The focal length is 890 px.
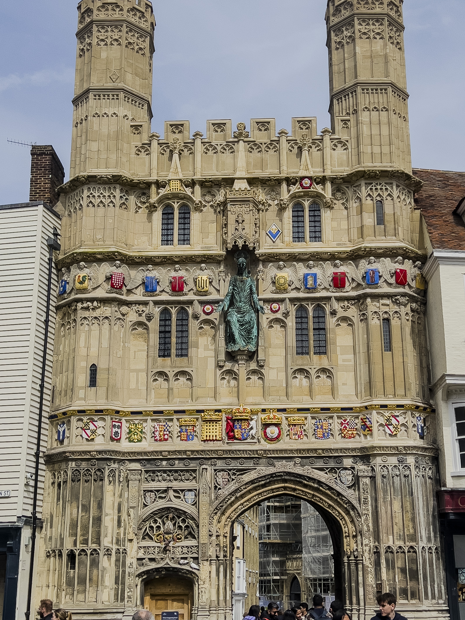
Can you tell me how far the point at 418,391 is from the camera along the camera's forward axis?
24883 mm

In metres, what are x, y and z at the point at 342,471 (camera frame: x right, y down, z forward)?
(3.03, 4.46, 24.54)

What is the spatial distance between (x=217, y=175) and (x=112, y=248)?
398cm

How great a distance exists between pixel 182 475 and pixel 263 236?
24.4ft

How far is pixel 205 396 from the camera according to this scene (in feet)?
84.0

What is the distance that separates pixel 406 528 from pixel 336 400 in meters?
4.00

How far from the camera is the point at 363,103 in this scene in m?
27.3

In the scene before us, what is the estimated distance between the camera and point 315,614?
19601mm

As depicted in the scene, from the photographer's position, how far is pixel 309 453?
80.8 ft

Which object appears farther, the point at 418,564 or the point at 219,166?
the point at 219,166

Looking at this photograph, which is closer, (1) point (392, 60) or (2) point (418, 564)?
(2) point (418, 564)

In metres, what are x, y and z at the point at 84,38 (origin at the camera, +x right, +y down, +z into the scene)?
(-4.80, -8.78, 28.81)

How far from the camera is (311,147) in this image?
1082 inches

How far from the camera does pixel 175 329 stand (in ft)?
86.3

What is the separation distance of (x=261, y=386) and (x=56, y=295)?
6.82 m

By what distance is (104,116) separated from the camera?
27.7 metres

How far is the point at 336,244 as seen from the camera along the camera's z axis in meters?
26.6

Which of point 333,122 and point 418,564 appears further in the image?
point 333,122

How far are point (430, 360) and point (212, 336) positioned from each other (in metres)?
6.34

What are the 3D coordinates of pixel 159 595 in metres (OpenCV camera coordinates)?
(-2.00, 7.83, 24.59)

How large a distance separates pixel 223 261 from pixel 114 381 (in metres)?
4.81
